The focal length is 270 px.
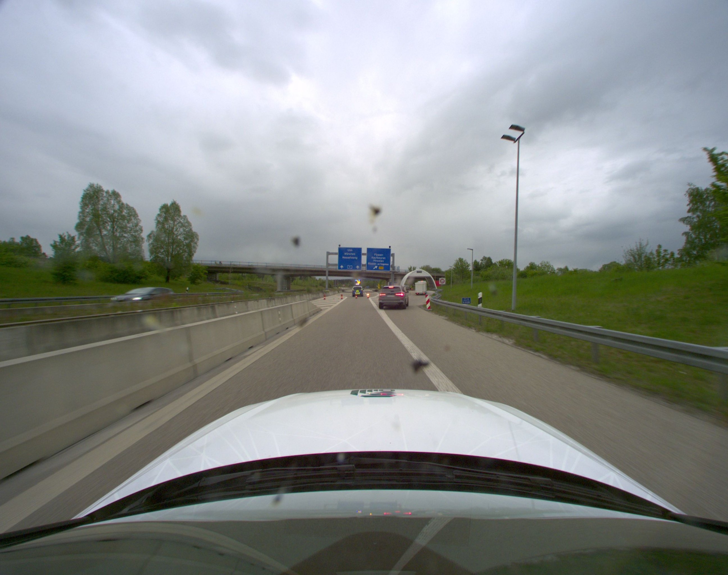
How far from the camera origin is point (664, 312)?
31.5 ft

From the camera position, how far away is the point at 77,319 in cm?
670

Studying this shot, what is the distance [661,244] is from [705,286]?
20382mm

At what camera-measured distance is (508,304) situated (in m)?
18.2

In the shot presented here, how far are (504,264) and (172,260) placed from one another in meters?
74.8

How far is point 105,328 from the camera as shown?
718 cm

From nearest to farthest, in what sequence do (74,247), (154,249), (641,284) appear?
(641,284)
(74,247)
(154,249)

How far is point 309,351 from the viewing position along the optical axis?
664cm

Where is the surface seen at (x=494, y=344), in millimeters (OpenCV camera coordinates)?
(3287, 1521, 7130)

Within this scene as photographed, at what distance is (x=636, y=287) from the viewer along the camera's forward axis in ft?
45.7

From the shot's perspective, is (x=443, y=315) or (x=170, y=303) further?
(x=443, y=315)

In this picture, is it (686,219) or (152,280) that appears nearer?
(686,219)

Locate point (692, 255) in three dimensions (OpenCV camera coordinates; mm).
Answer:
(35408, -3302, 29856)

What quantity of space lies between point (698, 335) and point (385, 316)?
10.9 meters

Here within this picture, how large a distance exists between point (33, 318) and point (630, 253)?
3853 centimetres

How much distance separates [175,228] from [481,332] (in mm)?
54186

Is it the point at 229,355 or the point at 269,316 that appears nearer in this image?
the point at 229,355

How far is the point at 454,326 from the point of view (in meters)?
10.6

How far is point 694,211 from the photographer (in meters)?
30.8

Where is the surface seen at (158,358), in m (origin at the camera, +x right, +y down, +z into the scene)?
(-3.08, 1.05, 3.98)

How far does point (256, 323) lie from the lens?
7.74 m

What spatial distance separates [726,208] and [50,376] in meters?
20.5

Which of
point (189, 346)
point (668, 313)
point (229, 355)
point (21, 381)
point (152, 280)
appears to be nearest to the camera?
point (21, 381)
